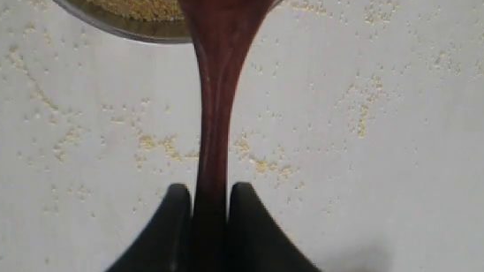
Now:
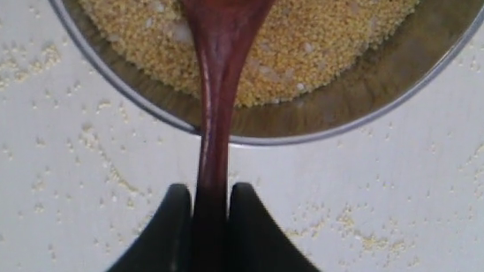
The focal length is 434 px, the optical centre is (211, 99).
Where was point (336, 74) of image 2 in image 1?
hidden
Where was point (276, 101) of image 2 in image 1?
[171, 18]
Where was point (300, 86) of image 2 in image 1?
hidden
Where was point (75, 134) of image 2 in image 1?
[3, 54]
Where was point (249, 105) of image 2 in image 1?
[149, 20]
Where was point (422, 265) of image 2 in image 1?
[307, 188]
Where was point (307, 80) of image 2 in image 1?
hidden
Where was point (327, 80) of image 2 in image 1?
hidden
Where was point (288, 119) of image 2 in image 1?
[178, 30]
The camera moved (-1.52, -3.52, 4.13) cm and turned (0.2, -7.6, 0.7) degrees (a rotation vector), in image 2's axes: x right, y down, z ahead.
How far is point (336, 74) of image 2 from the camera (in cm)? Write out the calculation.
Match in image 1: hidden, so can't triangulate
Depth ≈ 15.5 cm
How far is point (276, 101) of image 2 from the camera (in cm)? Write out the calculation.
Match in image 1: (171, 18)
Lens distortion: small
Corrected for the turn = (171, 18) rotated by (-0.2, 7.6, -0.7) degrees = (228, 20)
Shift in y = 20 - 101 = -81 px
Pixels from centre = 20 - 99 = -79 px
Depth = (focal length · move down - pixels from centre · move ahead) / shift = (434 · (-3.52) - (-79) · 4.13) / (-81) = (-1527.68 - (-326.27)) / (-81) = -1201.41 / (-81) = 14.8 cm
